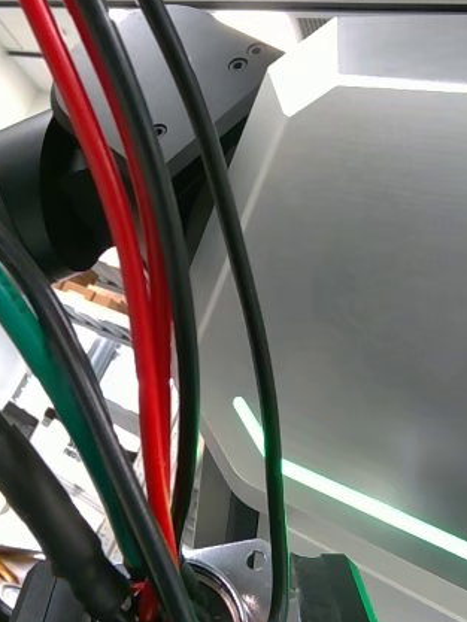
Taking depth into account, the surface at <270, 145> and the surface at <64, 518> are 14 centimeters apart.
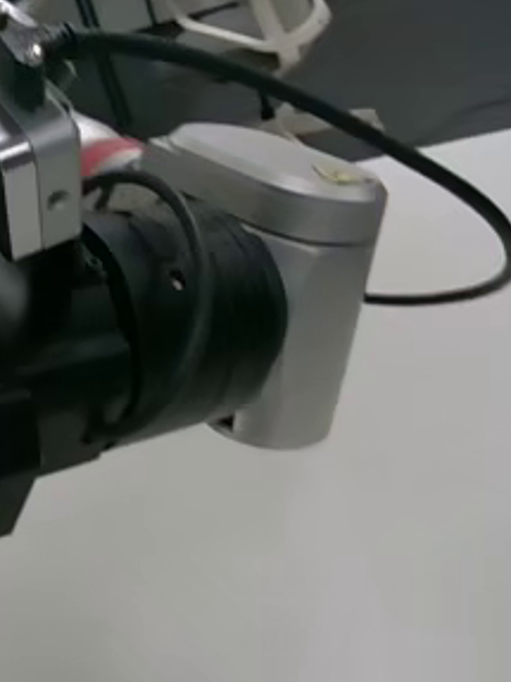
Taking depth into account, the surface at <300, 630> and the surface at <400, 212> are 61 centimeters apart.
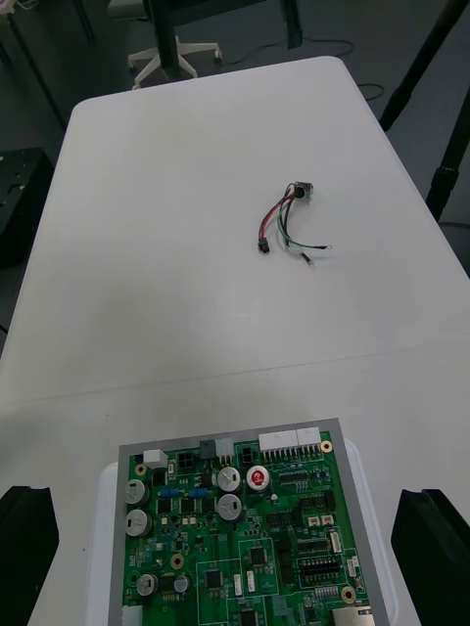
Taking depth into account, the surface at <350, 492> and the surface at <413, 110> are 257 centimeters apart.
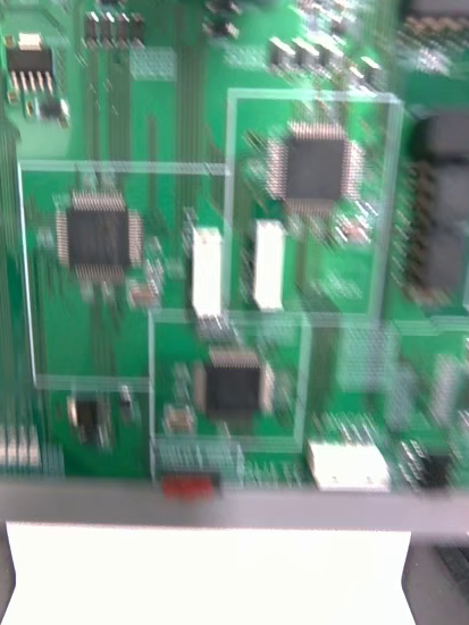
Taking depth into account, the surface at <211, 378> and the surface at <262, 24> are 6 centimeters apart.
